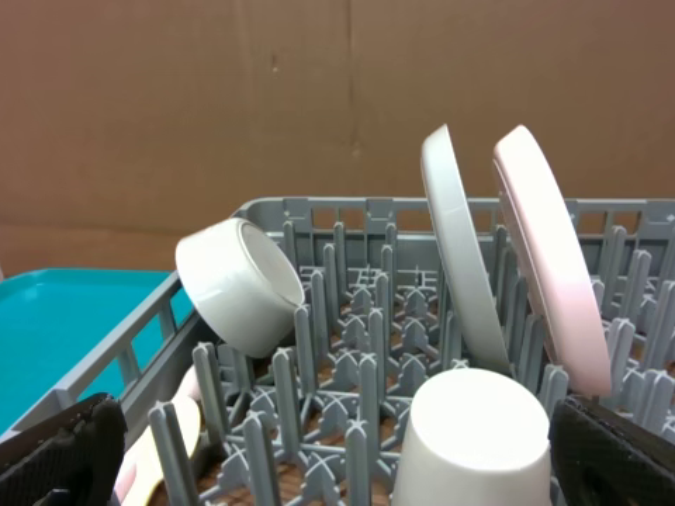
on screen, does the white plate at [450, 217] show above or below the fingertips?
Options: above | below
above
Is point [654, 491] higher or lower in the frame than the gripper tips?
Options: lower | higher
lower
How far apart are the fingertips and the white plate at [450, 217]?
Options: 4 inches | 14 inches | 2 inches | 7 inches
7 inches
